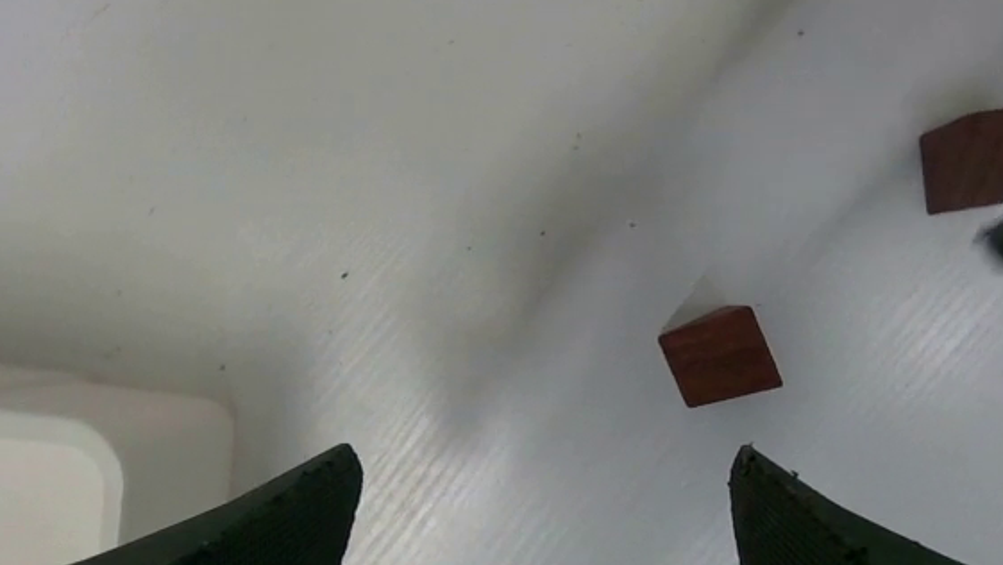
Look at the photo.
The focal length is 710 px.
would the dark maroon block near (717, 356) be more than 71 mm across
(A) No
(B) Yes
(A) No
